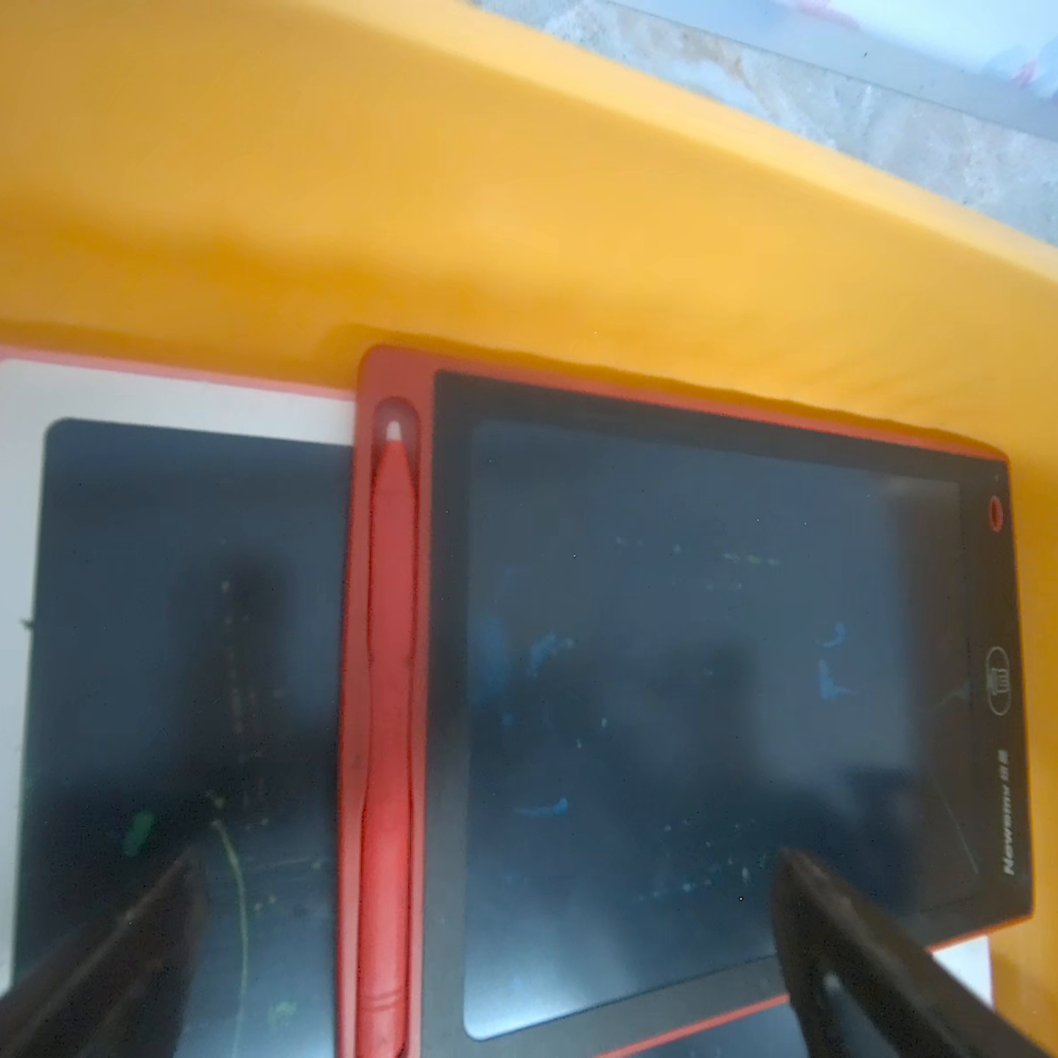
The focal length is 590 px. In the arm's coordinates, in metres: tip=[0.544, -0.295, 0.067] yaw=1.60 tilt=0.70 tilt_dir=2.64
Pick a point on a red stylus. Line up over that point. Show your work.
Red stylus: pixel (382, 982)
Spot straight below the gripper: (447, 829)
Offset right in the image ≈ -0.013 m
Offset up in the image ≈ -0.025 m
Image right, in the arm's axes = (cos(yaw), sin(yaw)) = (cos(1.60), sin(1.60)) = (-0.029, 1.000)
Image up, in the arm's axes = (-sin(yaw), cos(yaw)) = (-1.000, -0.029)
Move = offset right × image right + offset up × image up = -0.013 × (-0.029, 1.000) + (-0.025) × (-1.000, -0.029) = (0.025, -0.012) m
Goal = tip + move = (0.544, -0.295) + (0.025, -0.012) = (0.569, -0.307) m
Length of the move = √(0.025² + (-0.012)²) = 0.028 m
Lined up to begin with (within 0.02 m)? 0.028 ≥ 0.02, so no
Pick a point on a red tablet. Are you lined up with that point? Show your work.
Red tablet: pixel (681, 611)
Spot straight below the gripper: (447, 829)
Offset right in the image ≈ 0.058 m
Offset up in the image ≈ 0.039 m
Image right, in the arm's axes = (cos(yaw), sin(yaw)) = (cos(1.60), sin(1.60)) = (-0.029, 1.000)
Image up, in the arm's axes = (-sin(yaw), cos(yaw)) = (-1.000, -0.029)
Move = offset right × image right + offset up × image up = 0.058 × (-0.029, 1.000) + 0.039 × (-1.000, -0.029) = (-0.041, 0.057) m
Goal = tip + move = (0.544, -0.295) + (-0.041, 0.057) = (0.503, -0.238) m
Length of the move = √((-0.041)² + 0.057²) = 0.070 m
Lined up (within 0.02 m)? 0.070 ≥ 0.02, so no
